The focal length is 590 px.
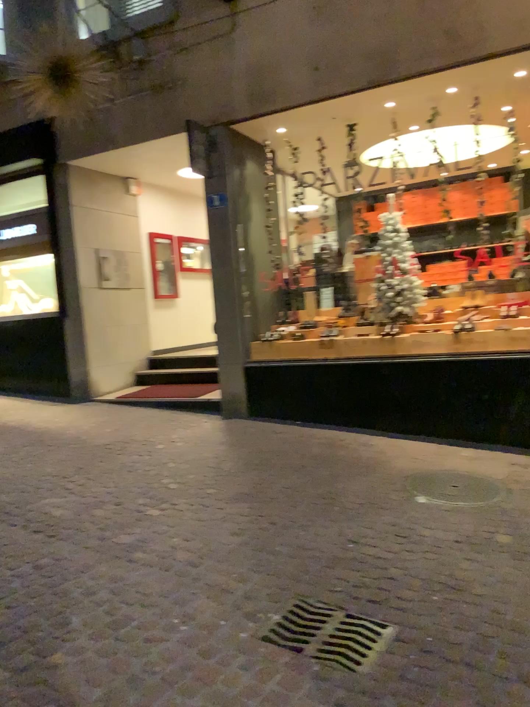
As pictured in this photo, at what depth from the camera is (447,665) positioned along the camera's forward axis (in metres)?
2.25

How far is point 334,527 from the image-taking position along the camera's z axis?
3488 mm

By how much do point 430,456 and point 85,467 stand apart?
284cm

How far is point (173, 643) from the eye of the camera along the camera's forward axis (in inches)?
93.3

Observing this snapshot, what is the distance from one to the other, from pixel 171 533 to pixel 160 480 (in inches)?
36.6

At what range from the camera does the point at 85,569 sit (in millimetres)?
2992

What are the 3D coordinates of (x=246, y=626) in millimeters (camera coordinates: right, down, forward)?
(-78, 1204, 2508)

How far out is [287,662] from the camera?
228cm

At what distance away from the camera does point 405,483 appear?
423cm

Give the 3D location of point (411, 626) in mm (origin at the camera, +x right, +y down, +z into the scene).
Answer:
(629, 1198, 2494)

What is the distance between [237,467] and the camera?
15.3 feet

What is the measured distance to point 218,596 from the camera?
108 inches

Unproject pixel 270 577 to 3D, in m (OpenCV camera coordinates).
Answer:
(0.03, 1.15, 2.92)

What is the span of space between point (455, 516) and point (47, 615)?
7.83ft

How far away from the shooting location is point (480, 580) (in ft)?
9.37
